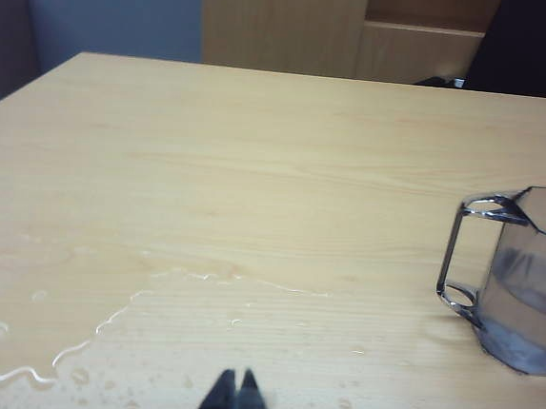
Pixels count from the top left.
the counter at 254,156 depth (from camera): 52.6 cm
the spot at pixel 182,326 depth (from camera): 28.9 cm
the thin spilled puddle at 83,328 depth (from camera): 28.2 cm
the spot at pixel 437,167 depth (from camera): 54.0 cm
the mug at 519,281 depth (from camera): 25.2 cm
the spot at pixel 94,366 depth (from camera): 25.8 cm
